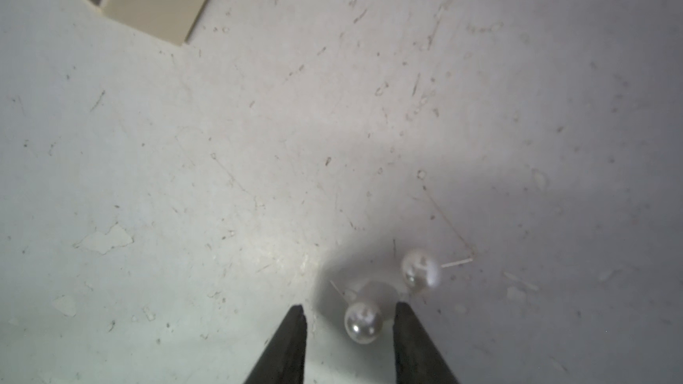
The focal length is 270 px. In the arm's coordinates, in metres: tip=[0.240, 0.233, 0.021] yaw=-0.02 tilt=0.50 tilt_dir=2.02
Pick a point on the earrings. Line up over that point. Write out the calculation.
Earrings: at (363, 322)
Where the gripper would land: (352, 312)
Offset right in the image ≈ 0.005 m
Offset up in the image ≈ -0.003 m
Image right, in the arm's axes = (cos(yaw), sin(yaw)) = (cos(-0.02), sin(-0.02)) = (1.000, -0.020)
Image up, in the arm's axes = (-sin(yaw), cos(yaw)) = (0.020, 1.000)
Move = offset right · image right + offset up · image up = 0.005 · (1.000, -0.020) + (-0.003) · (0.020, 1.000) = (0.005, -0.003) m
New position = tip + move = (0.240, 0.233) + (0.005, -0.003) = (0.245, 0.230) m
Length of the move = √(0.005² + (-0.003)²) = 0.006 m
Lined up already (within 0.02 m)? 0.006 < 0.02, so yes
